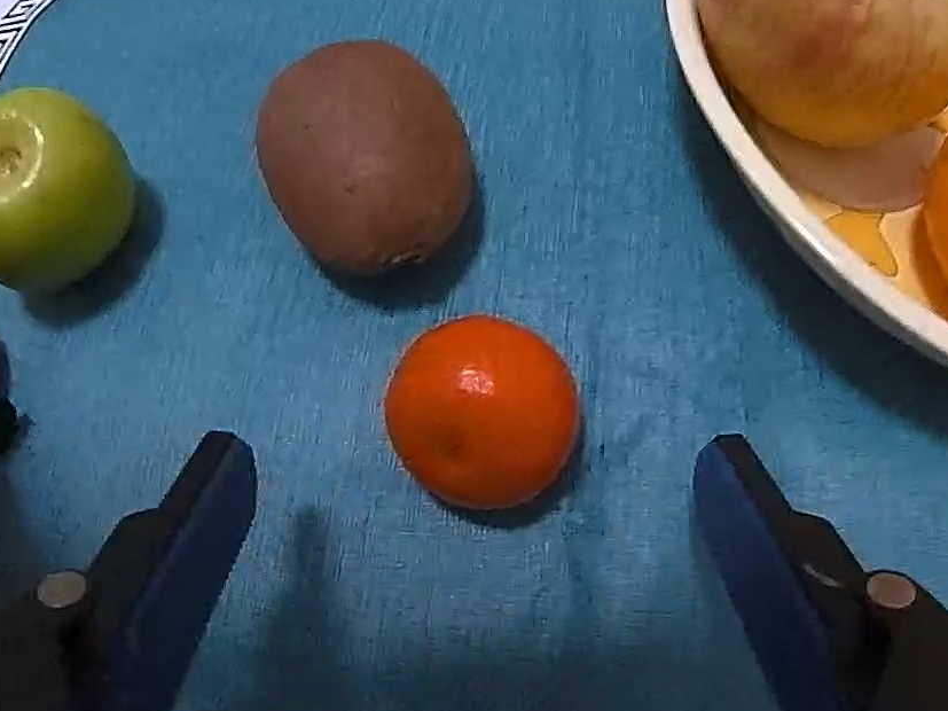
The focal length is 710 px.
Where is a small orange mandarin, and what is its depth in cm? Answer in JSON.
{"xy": [480, 409], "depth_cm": 12.0}
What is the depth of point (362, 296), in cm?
16.9
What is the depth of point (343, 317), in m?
0.166
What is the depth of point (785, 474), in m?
0.136
